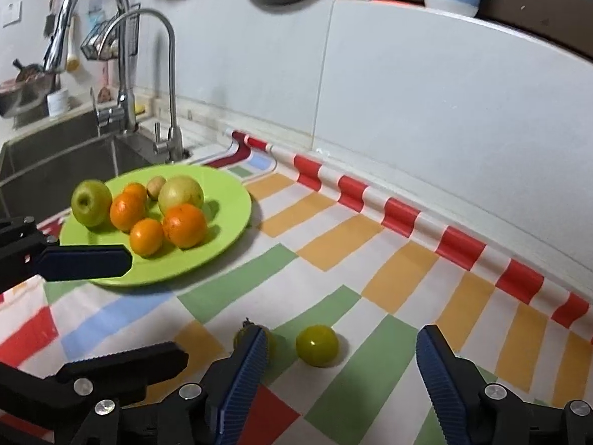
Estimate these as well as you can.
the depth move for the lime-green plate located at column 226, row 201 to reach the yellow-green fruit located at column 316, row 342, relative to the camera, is closer
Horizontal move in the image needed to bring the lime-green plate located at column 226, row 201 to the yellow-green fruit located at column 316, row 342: right.
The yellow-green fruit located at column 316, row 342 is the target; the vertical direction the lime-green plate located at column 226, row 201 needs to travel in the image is down.
